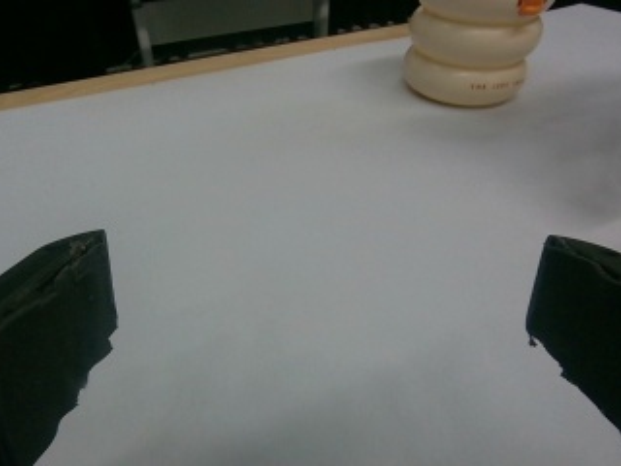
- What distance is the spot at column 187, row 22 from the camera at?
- Looks like 1538 mm.
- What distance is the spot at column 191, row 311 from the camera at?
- Looks like 191 mm.
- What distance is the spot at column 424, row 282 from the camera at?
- Looks like 211 mm.
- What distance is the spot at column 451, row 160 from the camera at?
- Looks like 298 mm.
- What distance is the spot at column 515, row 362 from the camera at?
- Looks like 181 mm.
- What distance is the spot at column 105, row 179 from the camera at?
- Looks like 266 mm.
